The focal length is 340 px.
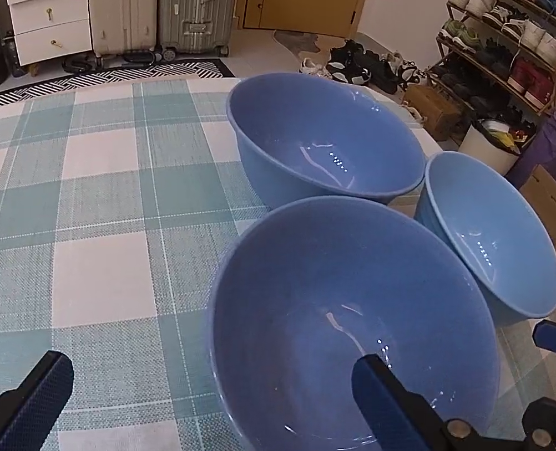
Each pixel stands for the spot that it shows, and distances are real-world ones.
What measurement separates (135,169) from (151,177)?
2.5 centimetres

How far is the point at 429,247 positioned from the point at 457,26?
2.18m

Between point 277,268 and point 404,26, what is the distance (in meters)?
2.83

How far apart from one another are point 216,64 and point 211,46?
0.14 meters

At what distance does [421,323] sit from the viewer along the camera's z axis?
0.823ft

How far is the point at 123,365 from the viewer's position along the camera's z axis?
226mm

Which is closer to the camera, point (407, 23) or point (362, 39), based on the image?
point (407, 23)

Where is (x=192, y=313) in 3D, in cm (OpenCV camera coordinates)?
(-7.1, 7.4, 27.2)

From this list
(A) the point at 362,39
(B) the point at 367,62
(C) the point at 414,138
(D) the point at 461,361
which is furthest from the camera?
(A) the point at 362,39

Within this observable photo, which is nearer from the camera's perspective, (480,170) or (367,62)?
(480,170)

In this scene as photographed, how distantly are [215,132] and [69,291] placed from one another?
0.28m

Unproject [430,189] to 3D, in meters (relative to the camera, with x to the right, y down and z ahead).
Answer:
(0.140, -0.034, 0.286)

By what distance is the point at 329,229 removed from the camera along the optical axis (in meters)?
0.25

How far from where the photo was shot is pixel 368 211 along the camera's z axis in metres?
0.26

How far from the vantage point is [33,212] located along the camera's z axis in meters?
0.29

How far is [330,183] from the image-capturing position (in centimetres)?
40.0

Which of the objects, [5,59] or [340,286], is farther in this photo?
[5,59]

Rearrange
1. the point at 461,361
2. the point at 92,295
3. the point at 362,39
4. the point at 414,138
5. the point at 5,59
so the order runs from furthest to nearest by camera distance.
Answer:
the point at 362,39, the point at 5,59, the point at 414,138, the point at 92,295, the point at 461,361

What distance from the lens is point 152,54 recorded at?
168.0 cm

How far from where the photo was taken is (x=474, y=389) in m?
0.19

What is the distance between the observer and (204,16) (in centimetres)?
164.7

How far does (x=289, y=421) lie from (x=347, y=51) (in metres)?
2.42

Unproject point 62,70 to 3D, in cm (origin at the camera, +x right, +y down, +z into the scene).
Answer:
(-118.9, -95.2, 153.0)
